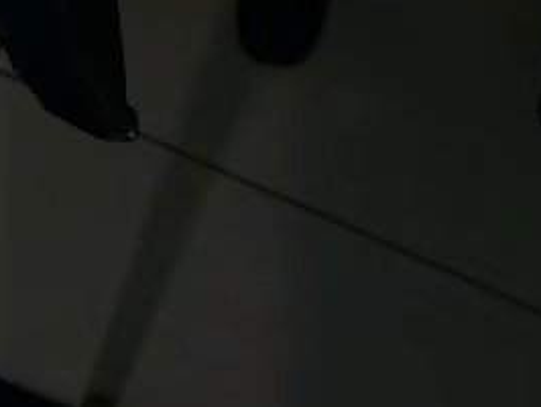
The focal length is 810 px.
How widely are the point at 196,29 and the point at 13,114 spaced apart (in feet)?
0.548

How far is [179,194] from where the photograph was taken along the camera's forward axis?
673mm

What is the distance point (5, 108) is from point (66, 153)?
0.062 m

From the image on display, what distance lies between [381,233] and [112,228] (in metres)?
0.225

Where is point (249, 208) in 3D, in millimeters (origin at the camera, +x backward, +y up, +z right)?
(-675, -4, -18)

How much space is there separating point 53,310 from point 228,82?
0.240 meters

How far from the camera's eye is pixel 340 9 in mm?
669

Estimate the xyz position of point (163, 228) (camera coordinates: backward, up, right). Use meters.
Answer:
(-0.674, -0.021, -0.089)

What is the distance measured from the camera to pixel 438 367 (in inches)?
27.14

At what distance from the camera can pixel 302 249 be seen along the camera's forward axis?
67.8 centimetres

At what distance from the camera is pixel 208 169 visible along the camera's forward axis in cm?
67.3

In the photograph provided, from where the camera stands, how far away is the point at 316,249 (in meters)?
0.679

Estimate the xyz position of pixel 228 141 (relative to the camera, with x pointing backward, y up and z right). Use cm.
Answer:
(-67.3, 5.1, -3.5)

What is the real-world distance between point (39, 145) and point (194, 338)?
0.206m

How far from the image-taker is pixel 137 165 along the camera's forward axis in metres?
0.671

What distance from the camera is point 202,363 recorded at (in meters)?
0.680

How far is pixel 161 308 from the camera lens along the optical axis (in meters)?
0.676

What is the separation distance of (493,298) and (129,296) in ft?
1.015
